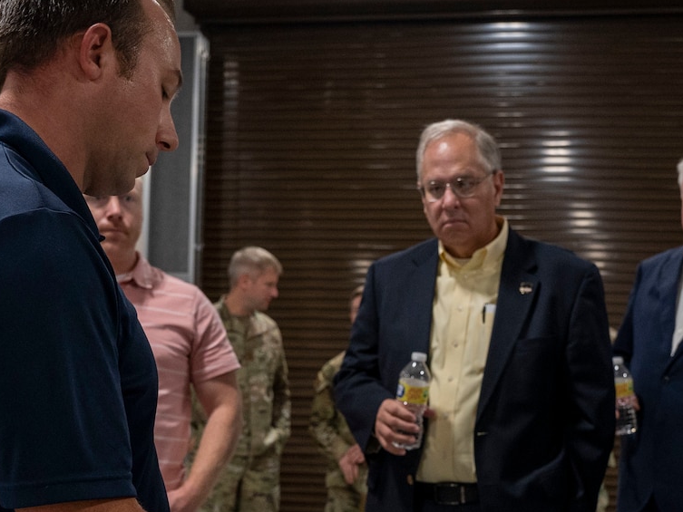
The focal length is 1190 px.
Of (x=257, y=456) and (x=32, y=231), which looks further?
(x=257, y=456)

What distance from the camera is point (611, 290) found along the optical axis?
7249 mm

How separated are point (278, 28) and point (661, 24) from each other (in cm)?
242

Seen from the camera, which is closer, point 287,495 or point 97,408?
point 97,408

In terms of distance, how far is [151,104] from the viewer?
1414 millimetres

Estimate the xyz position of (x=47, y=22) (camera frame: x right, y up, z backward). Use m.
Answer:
(-0.32, 0.26, -1.37)

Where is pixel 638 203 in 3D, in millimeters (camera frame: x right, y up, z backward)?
(1809, 319, -7188)

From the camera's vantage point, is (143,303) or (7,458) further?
(143,303)

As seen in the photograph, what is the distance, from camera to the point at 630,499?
3.24 m

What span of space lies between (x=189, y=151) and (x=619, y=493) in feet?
16.7

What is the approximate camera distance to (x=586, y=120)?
24.0 ft

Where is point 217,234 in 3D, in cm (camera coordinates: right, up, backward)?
(-80, 13, -789)

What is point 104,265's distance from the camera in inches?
49.5

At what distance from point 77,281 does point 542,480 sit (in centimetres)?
165

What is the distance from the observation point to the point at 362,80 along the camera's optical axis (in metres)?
7.71

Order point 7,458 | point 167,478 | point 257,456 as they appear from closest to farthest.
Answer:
1. point 7,458
2. point 167,478
3. point 257,456

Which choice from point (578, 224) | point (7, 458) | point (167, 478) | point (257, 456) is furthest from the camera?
point (578, 224)

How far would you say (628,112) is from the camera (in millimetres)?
7251

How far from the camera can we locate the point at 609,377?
269cm

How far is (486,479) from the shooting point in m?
2.58

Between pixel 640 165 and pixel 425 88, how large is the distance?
143 centimetres

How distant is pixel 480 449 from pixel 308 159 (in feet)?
17.3

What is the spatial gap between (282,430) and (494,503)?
2.92 m
